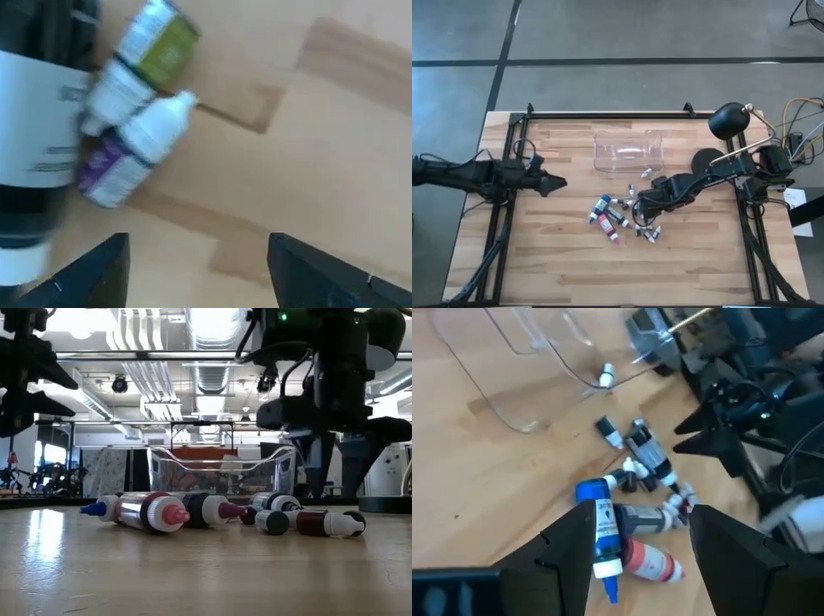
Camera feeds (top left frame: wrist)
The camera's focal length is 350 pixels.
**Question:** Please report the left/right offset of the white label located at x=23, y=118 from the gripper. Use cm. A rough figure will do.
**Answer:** left: 5

